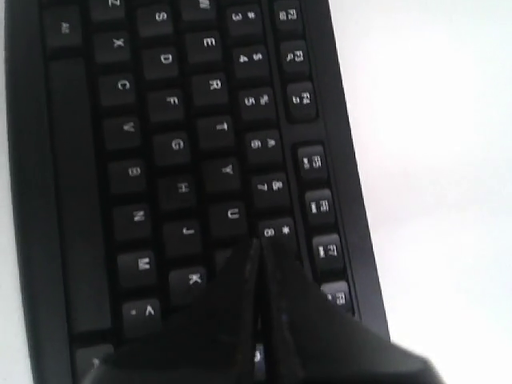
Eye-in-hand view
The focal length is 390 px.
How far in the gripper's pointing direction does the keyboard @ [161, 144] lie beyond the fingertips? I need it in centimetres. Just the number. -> 5.5
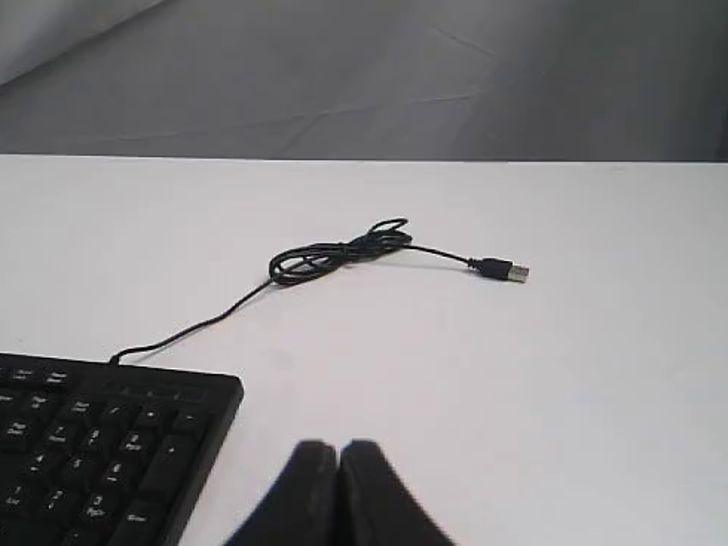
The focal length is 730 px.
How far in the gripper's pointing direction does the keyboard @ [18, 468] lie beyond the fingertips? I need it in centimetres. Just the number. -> 19.1
